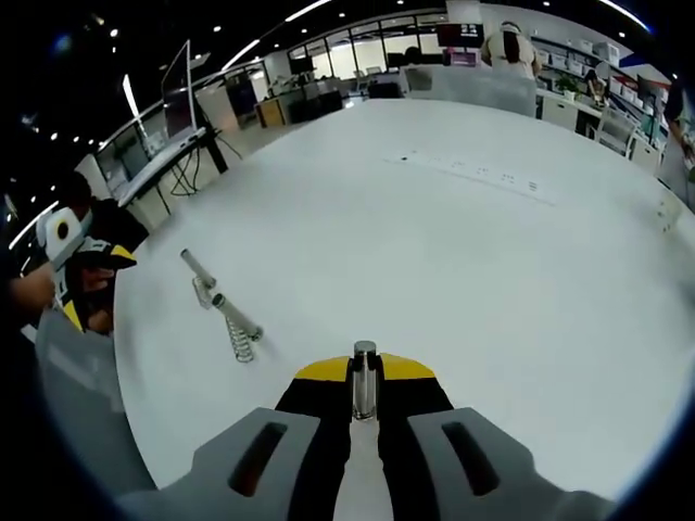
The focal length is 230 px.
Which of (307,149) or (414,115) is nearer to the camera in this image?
(307,149)

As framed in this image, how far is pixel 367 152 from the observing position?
42.3 cm

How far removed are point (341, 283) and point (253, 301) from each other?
94 millimetres

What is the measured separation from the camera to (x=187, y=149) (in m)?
0.37

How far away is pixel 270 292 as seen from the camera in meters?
0.22

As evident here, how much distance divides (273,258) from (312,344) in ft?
0.40

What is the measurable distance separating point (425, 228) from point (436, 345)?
0.13 metres

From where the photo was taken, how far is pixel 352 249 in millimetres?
242

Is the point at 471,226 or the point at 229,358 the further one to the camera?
the point at 471,226

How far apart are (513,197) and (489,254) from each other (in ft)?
0.41

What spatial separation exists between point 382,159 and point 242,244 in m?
0.28

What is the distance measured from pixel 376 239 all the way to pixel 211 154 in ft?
2.17

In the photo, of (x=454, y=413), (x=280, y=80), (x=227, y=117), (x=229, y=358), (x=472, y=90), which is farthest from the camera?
(x=227, y=117)

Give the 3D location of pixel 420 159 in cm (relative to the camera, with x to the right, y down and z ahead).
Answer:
(11.1, -16.7, 36.5)

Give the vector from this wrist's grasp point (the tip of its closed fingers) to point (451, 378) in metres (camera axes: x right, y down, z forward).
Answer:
(0.062, 0.024, 0.009)

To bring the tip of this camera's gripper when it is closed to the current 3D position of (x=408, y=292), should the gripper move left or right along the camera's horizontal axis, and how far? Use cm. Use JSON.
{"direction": "right", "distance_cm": 4.1}

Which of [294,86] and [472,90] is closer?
[472,90]

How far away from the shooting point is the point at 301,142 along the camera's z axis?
0.57 meters

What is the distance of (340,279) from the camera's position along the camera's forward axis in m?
0.22

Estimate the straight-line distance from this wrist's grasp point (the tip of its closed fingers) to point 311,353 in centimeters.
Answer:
6.2

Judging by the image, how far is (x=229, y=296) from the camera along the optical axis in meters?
0.23

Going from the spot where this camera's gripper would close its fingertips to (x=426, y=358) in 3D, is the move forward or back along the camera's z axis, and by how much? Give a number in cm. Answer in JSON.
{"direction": "forward", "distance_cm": 2.4}

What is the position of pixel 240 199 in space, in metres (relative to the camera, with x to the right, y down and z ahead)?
(-0.225, -0.109, 0.399)

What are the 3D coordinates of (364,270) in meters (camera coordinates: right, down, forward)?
(0.007, 0.015, 0.219)

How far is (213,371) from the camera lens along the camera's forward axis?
16.4 centimetres

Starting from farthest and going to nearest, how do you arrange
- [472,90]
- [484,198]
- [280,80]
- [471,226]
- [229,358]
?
[280,80] > [472,90] > [484,198] > [471,226] > [229,358]

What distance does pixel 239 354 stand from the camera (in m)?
0.17
